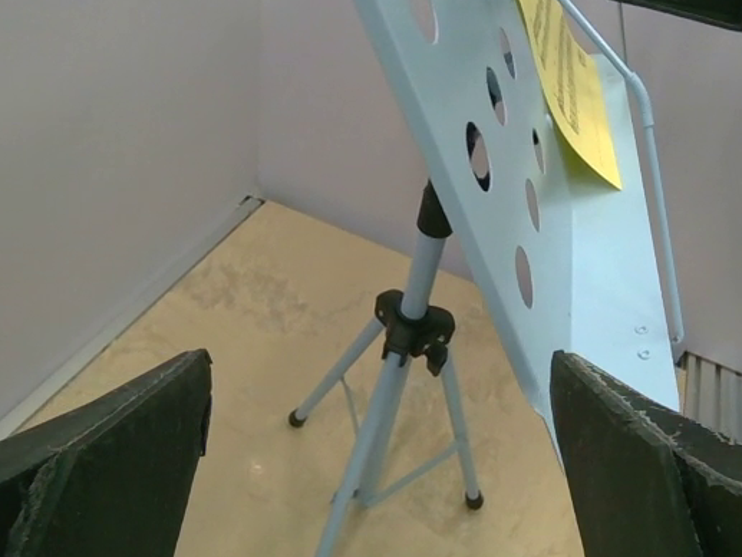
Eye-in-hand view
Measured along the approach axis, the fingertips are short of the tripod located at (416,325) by 18 centimetres.
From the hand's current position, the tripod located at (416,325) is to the right.
